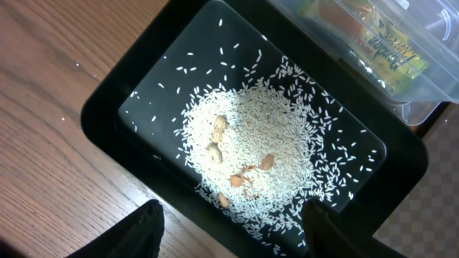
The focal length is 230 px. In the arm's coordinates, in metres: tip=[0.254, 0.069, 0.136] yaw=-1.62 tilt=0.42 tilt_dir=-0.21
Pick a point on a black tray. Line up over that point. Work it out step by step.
Black tray: at (144, 70)
Spot straight below the gripper: (220, 157)
Gap right in the picture ~ -0.075 m
Gap up in the picture ~ 0.085 m
Picture right, in the arm's axes = (cos(yaw), sin(yaw)) = (cos(-1.62), sin(-1.62)) = (-0.049, -0.999)
Picture up, in the arm's axes = (-sin(yaw), cos(yaw)) = (0.999, -0.049)
Move = gap right * picture right + gap up * picture up = -0.075 * (-0.049, -0.999) + 0.085 * (0.999, -0.049) = (0.089, 0.071) m
Goal = tip + move = (0.254, 0.069) + (0.089, 0.071) = (0.343, 0.140) m
Distance to move = sqrt(0.089**2 + 0.071**2) = 0.114 m
Lined up already (within 0.02 m)? 0.114 >= 0.02, so no
